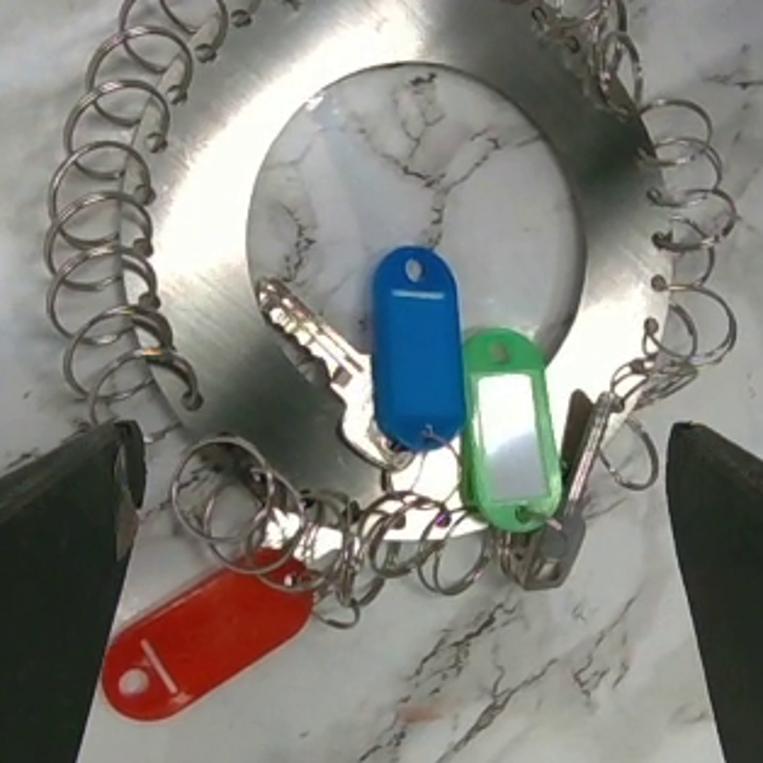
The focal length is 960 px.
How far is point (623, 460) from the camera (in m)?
0.257
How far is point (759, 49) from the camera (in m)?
0.277
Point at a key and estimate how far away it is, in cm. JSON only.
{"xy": [280, 304], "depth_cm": 21.6}
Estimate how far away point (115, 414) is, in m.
0.201
